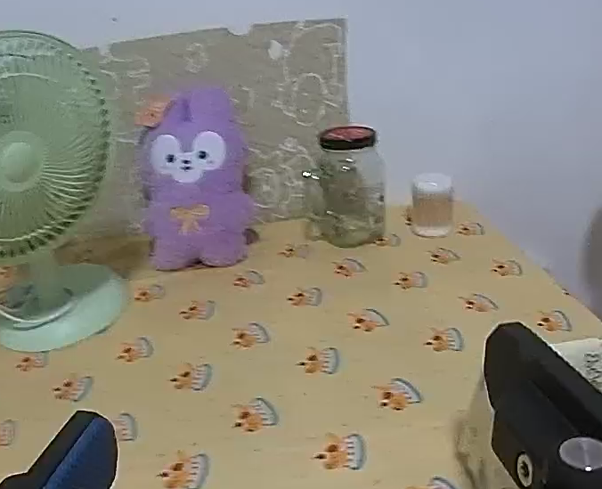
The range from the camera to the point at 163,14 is 649 mm.
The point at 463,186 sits 817 mm from the camera.
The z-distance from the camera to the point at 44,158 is 440 mm.
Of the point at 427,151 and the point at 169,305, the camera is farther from the point at 427,151.
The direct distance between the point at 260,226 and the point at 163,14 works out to 323 mm.
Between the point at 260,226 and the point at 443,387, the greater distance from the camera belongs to the point at 260,226.
